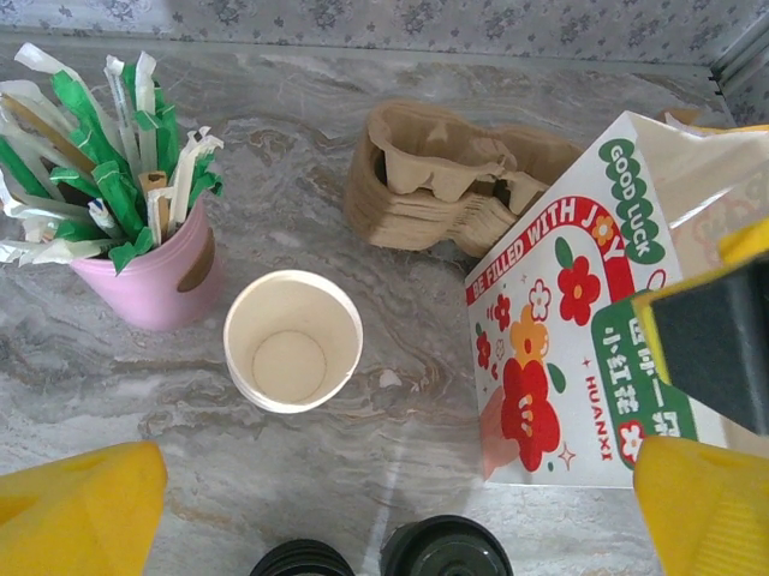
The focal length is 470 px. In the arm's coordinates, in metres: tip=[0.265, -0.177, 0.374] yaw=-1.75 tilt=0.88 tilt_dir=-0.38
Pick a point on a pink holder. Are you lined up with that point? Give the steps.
Pink holder: at (170, 287)
Going straight down, the gripper lands at: (304, 485)
Gap right in the picture ≈ -0.115 m
Gap up in the picture ≈ 0.138 m
Picture right, in the arm's axes = (cos(yaw), sin(yaw)) = (cos(-1.75), sin(-1.75)) = (-0.178, -0.984)
Picture up, in the arm's axes = (-sin(yaw), cos(yaw)) = (0.984, -0.178)
Move = gap right × picture right + gap up × picture up = -0.115 × (-0.178, -0.984) + 0.138 × (0.984, -0.178) = (0.156, 0.089) m
Goal = tip + move = (0.265, -0.177) + (0.156, 0.089) = (0.421, -0.088) m
Length of the move = √(0.156² + 0.089²) = 0.180 m
Lined up (within 0.02 m)? 0.180 ≥ 0.02, so no
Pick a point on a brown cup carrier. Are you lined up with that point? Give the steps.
Brown cup carrier: at (495, 173)
Going straight down, the gripper lands at: (304, 485)
Gap right in the picture ≈ 0.125 m
Gap up in the picture ≈ 0.228 m
Picture right, in the arm's axes = (cos(yaw), sin(yaw)) = (cos(-1.75), sin(-1.75)) = (-0.178, -0.984)
Picture up, in the arm's axes = (-sin(yaw), cos(yaw)) = (0.984, -0.178)
Move = gap right × picture right + gap up × picture up = 0.125 × (-0.178, -0.984) + 0.228 × (0.984, -0.178) = (0.202, -0.164) m
Goal = tip + move = (0.265, -0.177) + (0.202, -0.164) = (0.467, -0.341) m
Length of the move = √(0.202² + (-0.164)²) = 0.260 m
Lined up (within 0.02 m)? 0.260 ≥ 0.02, so no
